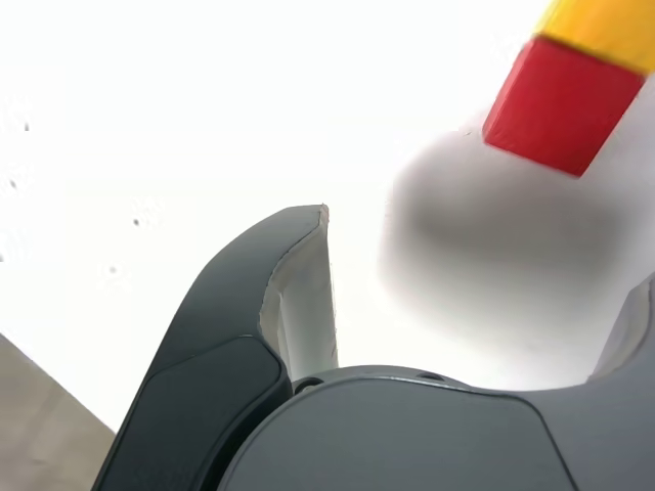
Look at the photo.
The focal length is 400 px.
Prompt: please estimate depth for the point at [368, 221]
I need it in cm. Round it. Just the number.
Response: 24

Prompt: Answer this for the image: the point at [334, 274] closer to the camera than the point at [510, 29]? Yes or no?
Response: No.

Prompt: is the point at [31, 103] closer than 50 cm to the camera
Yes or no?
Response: Yes.

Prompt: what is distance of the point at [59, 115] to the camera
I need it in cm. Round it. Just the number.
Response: 28

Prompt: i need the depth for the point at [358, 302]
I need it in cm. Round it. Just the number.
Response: 26

